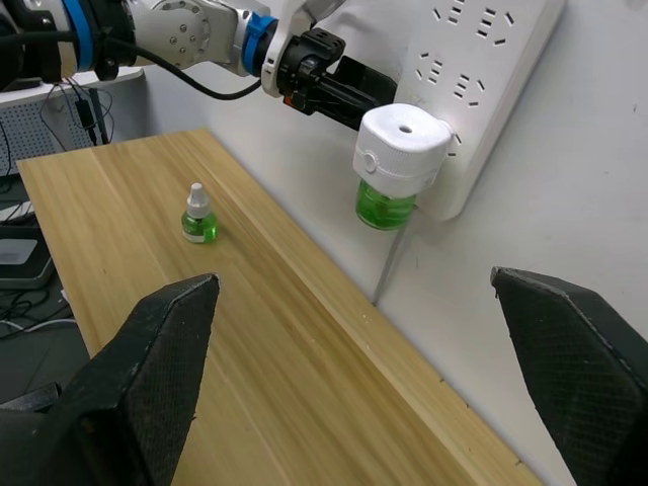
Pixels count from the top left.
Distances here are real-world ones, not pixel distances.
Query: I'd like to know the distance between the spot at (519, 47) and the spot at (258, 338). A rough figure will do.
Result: About 33 cm.
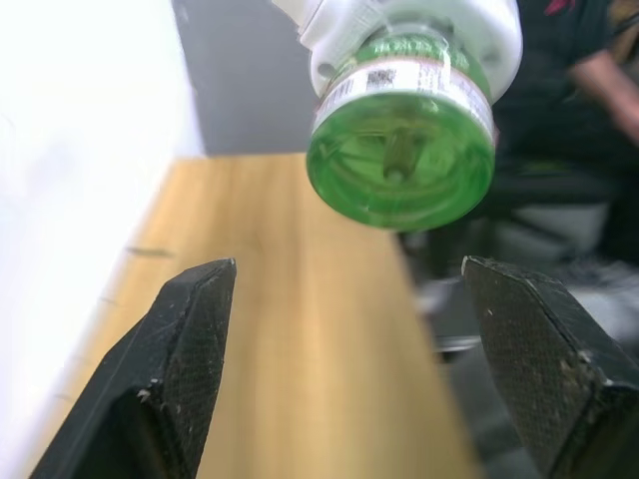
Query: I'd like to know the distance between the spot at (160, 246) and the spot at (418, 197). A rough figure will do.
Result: About 40 cm.
